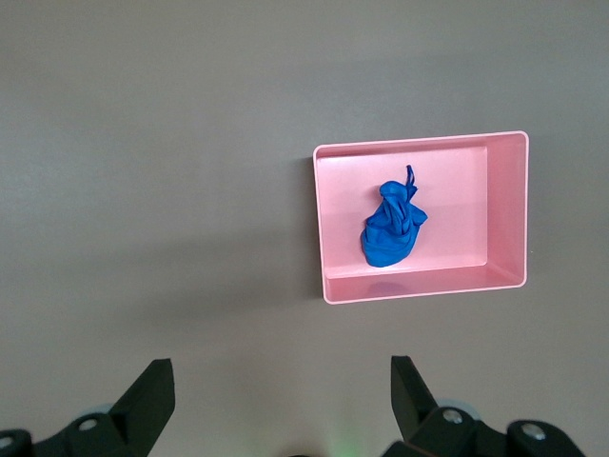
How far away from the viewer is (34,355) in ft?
2.18

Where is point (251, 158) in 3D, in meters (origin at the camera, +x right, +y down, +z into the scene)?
(-0.093, -0.121, 0.622)

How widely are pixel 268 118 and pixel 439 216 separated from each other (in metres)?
0.34

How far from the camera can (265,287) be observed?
2.160ft

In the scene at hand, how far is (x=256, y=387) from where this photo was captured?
689mm

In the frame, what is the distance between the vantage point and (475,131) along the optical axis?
0.63 metres

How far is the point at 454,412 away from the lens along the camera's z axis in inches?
4.15

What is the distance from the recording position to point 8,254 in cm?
63.4

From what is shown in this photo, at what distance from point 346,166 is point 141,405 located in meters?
0.55

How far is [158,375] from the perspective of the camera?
0.14m

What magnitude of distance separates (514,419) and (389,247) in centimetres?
44.3

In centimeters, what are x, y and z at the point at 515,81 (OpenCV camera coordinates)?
(35.2, -25.1, 61.5)

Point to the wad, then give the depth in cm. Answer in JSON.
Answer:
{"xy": [392, 228], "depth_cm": 62.1}

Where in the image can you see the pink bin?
(418, 145)

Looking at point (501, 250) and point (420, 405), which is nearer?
point (420, 405)

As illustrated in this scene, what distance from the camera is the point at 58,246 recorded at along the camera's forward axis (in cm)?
63.4

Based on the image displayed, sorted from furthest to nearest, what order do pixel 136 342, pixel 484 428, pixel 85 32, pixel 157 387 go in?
pixel 136 342, pixel 85 32, pixel 157 387, pixel 484 428

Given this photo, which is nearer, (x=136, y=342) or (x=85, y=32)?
(x=85, y=32)

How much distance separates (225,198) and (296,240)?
0.14 m
